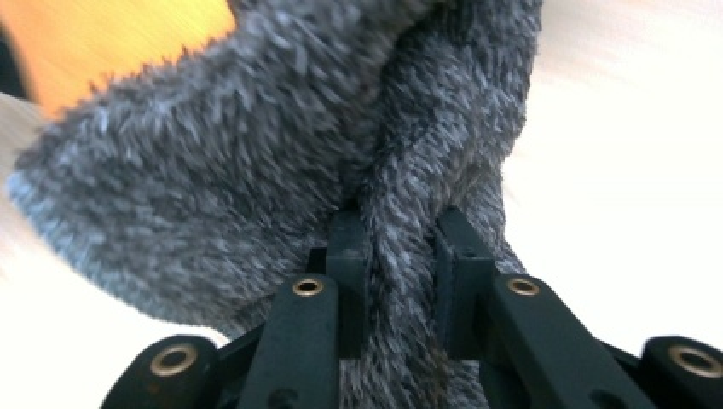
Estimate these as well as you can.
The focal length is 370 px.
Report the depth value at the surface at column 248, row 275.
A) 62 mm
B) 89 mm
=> B
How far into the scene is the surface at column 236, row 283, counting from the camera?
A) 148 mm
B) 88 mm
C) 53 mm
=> B
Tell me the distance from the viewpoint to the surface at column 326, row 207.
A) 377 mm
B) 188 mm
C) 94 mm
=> C
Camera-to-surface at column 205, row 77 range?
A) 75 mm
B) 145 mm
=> A
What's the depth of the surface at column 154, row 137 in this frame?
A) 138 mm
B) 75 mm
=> B
